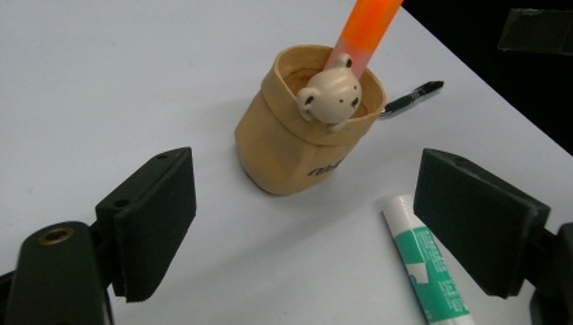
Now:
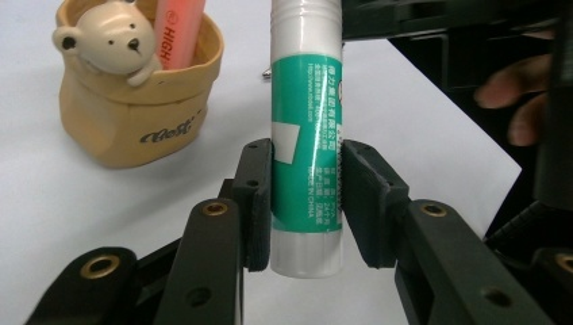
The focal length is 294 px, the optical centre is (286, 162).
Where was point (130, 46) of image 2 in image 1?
[352, 104]
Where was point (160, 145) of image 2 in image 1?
[315, 178]
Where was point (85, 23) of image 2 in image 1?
[321, 85]
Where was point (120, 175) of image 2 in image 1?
[277, 201]
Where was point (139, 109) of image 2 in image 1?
[322, 149]
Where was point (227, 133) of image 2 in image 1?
[354, 168]
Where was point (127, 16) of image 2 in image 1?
[350, 79]
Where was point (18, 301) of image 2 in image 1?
[218, 303]
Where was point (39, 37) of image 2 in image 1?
[207, 78]
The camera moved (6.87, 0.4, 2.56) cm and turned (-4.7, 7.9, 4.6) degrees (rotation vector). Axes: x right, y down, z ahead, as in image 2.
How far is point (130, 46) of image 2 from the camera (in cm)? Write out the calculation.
Match in image 1: (352, 104)
Lens distortion: small
Corrected for the turn = (352, 104) rotated by (4.7, -7.9, -4.6) degrees = (306, 76)
Parallax in x = 306 - 130 = 176 px
Pixels from centre = 306 - 286 = 20 px
Depth = (focal length * move right - pixels from centre * move ahead) / parallax = (294 * 6.87 - 20 * 2.56) / 176 = (2019.78 - 51.2) / 176 = 1968.58 / 176 = 11.2 cm
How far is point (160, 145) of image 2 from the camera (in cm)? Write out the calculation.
Match in image 1: (315, 178)
Lens distortion: small
Corrected for the turn = (315, 178) rotated by (4.7, -7.9, -4.6) degrees = (275, 153)
Parallax in x = 275 - 160 = 115 px
Pixels from centre = 275 - 286 = -11 px
Depth = (focal length * move right - pixels from centre * move ahead) / parallax = (294 * 6.87 - (-11) * 2.56) / 115 = (2019.78 - (-28.16)) / 115 = 2047.94 / 115 = 17.8 cm
